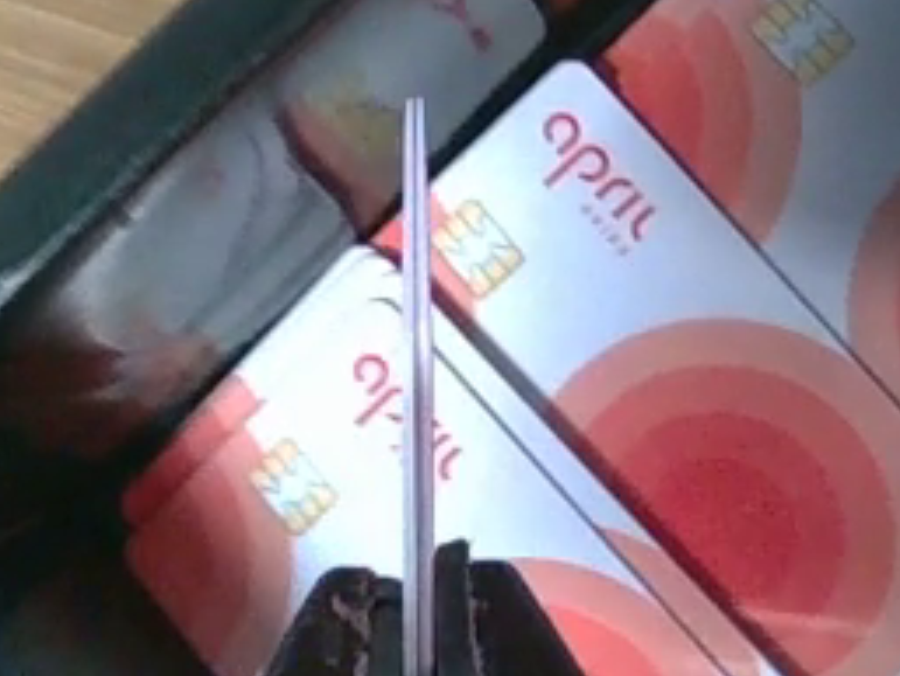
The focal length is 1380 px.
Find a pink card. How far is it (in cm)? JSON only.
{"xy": [726, 411], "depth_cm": 17.4}
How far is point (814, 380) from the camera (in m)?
0.171
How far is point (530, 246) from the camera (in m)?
0.181
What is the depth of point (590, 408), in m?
0.178
